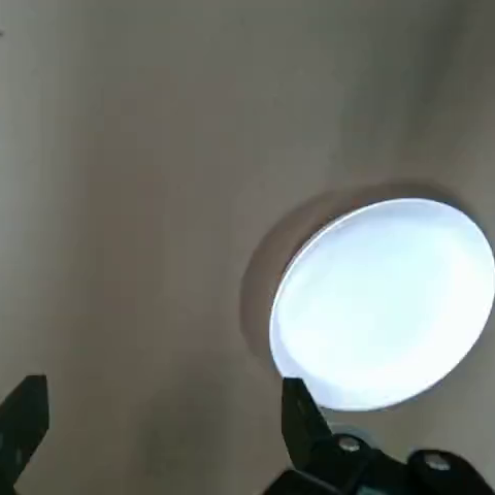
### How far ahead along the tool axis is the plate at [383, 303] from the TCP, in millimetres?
178 mm

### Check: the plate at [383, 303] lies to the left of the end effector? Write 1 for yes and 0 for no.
0

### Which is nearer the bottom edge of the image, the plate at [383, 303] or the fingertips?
the fingertips

